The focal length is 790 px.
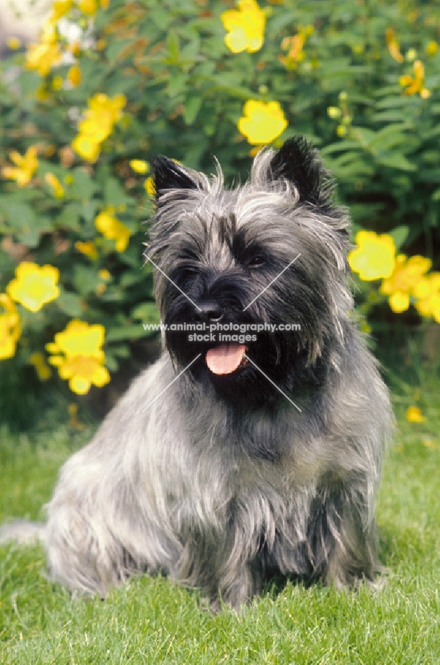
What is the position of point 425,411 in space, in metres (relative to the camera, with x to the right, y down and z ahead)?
(1.08, 0.42, 4.14)

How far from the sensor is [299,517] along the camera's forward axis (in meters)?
2.53

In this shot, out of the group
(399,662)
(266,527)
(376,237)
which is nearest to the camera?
(399,662)

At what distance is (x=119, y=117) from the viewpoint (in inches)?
158

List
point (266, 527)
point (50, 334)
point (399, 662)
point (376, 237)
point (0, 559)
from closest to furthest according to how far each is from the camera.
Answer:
point (399, 662) < point (266, 527) < point (0, 559) < point (376, 237) < point (50, 334)

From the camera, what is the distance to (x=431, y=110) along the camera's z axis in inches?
143

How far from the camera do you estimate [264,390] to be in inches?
95.0

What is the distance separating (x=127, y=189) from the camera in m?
4.26

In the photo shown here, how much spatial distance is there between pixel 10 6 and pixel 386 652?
12.5 ft

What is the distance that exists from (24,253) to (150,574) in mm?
2270

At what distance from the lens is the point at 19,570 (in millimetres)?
3027

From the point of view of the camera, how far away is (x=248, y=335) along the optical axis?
2.30 metres

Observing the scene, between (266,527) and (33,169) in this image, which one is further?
(33,169)

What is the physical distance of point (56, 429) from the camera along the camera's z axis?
457 centimetres

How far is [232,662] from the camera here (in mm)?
2178

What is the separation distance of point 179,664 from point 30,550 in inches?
47.3

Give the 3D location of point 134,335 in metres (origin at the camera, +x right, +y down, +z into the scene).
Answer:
(-0.44, 0.02, 4.09)

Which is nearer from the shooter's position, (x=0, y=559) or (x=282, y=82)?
(x=0, y=559)

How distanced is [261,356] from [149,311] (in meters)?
1.72

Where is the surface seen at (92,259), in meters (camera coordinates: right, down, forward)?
(-0.67, -0.39, 4.18)

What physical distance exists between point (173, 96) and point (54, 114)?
0.92 meters

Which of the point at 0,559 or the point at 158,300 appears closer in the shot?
the point at 158,300

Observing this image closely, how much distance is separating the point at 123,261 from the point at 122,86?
2.88ft
